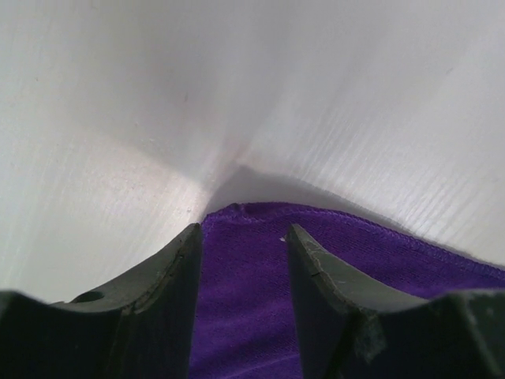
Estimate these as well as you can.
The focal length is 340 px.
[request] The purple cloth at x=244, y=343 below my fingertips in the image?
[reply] yes
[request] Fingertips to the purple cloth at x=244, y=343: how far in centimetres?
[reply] 9.2
